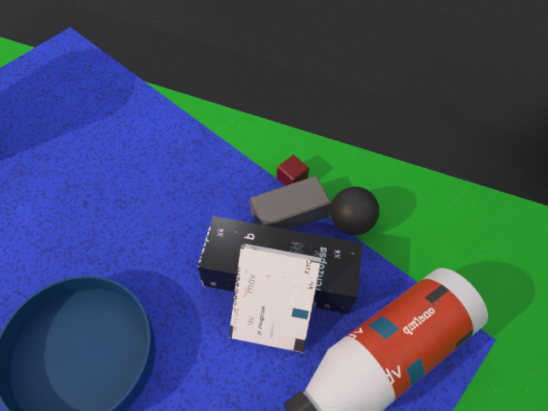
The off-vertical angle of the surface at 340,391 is 67 degrees.
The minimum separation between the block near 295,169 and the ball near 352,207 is 3.6 cm.
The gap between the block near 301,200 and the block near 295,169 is 0.5 cm.
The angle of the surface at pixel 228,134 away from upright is 90 degrees.
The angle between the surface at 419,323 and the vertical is 87 degrees.
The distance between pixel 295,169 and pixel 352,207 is 6.6 cm.
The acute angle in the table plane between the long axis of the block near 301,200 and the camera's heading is 64 degrees.
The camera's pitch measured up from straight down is 31 degrees.
